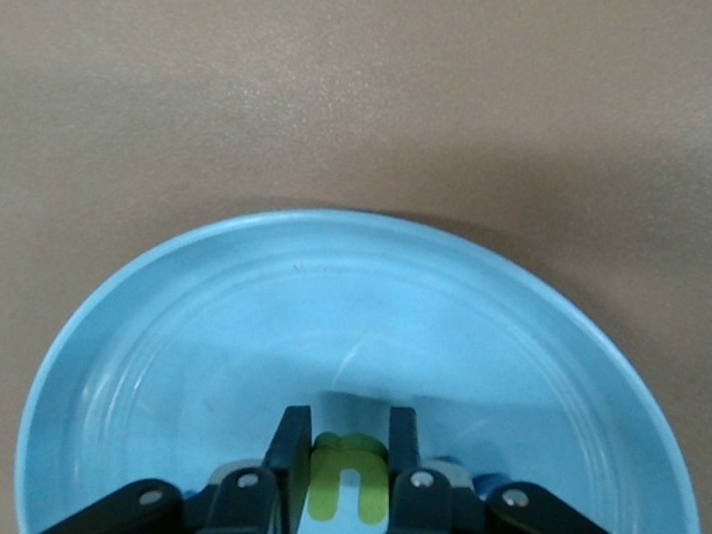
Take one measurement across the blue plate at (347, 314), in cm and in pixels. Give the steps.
True span: about 16.9 cm
Opposite edges: (42, 364), (657, 406)
Span in pixels = sqrt((657 - 42)^2 + (406 - 364)^2) = 616 px
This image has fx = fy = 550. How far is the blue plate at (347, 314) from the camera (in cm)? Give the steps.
Distance from the camera = focal length * true span / span in pixels = 550 * 16.9 / 616 = 15.1 cm
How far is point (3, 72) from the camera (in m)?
0.17
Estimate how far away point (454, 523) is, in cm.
10.8
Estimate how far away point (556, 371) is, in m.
0.15
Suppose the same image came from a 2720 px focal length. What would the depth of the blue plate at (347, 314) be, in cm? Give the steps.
Distance from the camera = focal length * true span / span in pixels = 2720 * 16.9 / 616 = 74.6 cm
